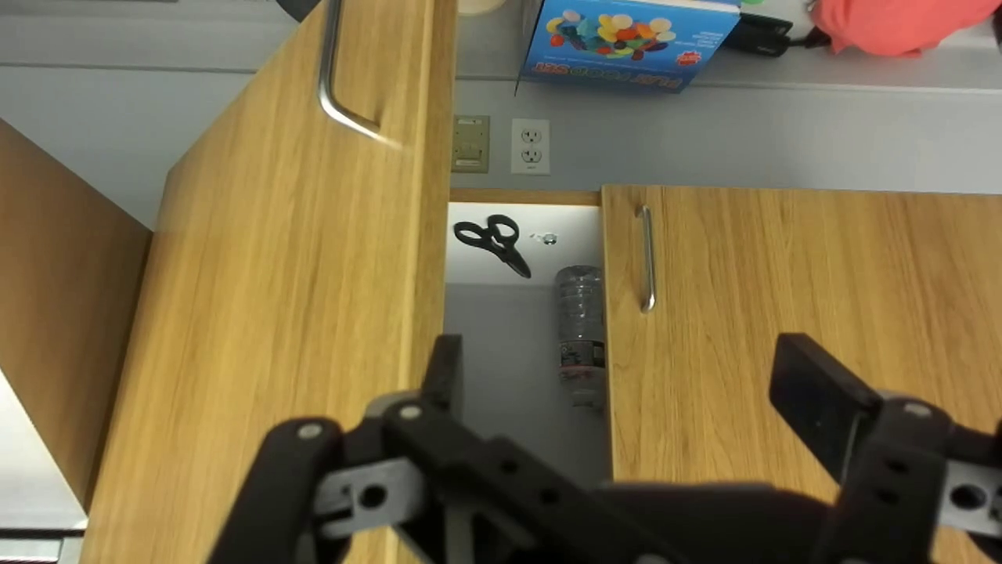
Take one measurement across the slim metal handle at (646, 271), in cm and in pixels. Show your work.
Physical span ≈ 11.0 cm
Opposite edges: (643, 205), (649, 311)
Span in the image = √((649 - 643)² + (311 - 205)²) = 106 px
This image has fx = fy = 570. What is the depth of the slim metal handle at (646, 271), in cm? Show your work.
Depth = focal length × physical span / span in the image = 570 × 11.0 / 106 = 59.2 cm
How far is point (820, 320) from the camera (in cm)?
56.1
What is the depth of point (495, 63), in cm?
106.1
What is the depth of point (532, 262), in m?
0.772
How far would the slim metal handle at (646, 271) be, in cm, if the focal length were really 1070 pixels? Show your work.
Depth = focal length × physical span / span in the image = 1070 × 11.0 / 106 = 111.0 cm
